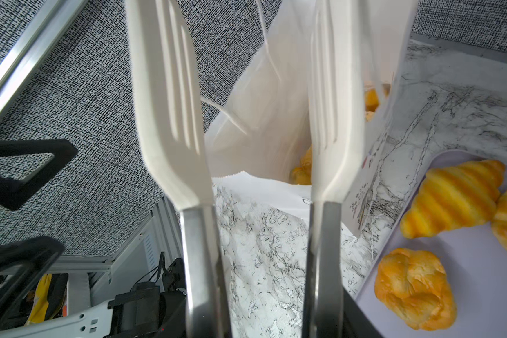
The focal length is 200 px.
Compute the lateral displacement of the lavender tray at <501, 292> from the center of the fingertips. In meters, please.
right 0.283

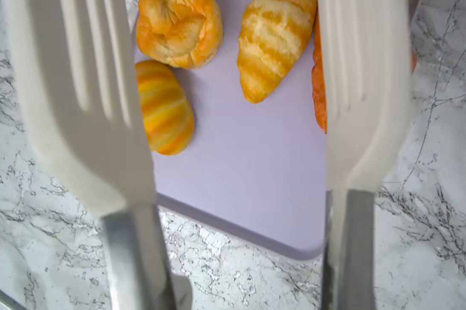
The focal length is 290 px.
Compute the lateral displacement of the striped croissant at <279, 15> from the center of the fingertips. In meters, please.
right 0.023

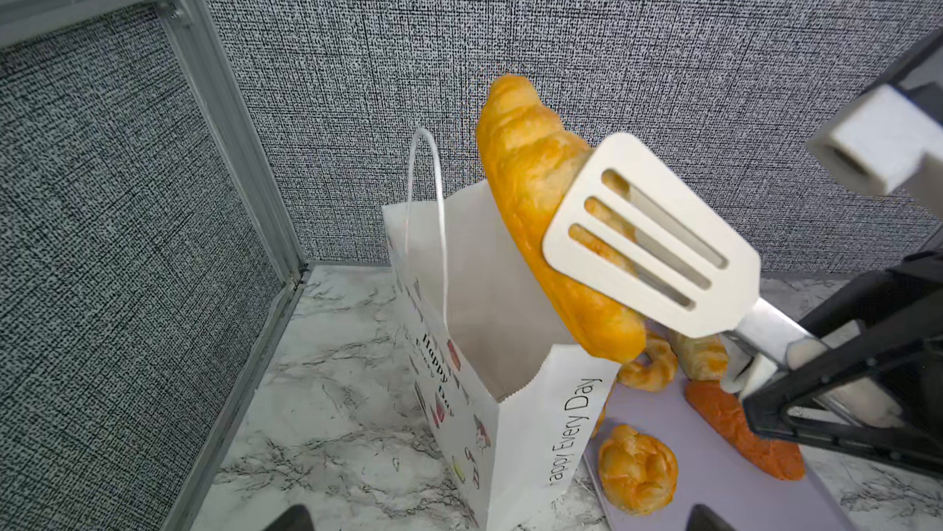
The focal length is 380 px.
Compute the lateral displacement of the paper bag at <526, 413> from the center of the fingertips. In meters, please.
right 0.024

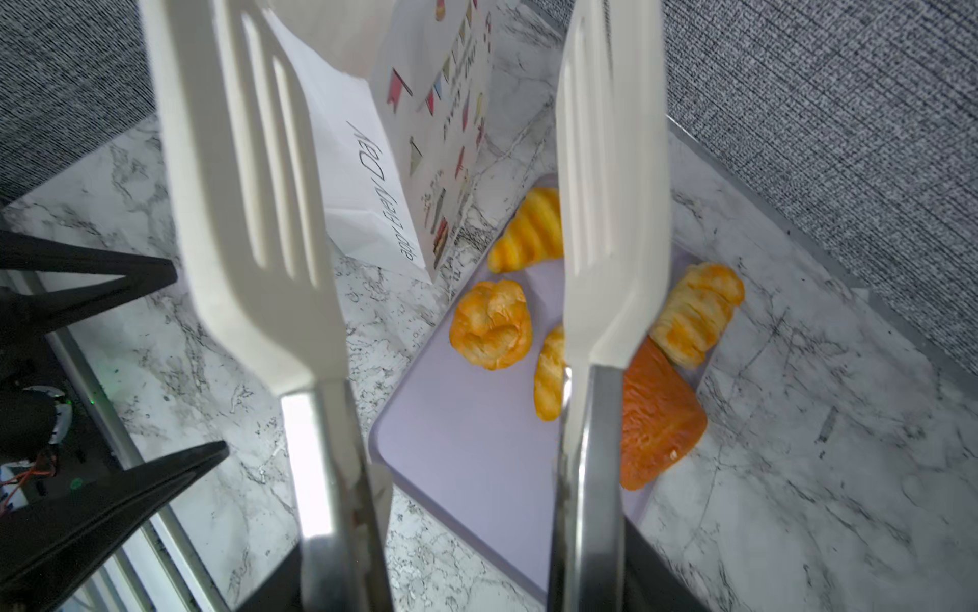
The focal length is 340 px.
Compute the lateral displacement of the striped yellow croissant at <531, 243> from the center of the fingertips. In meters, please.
right 0.066

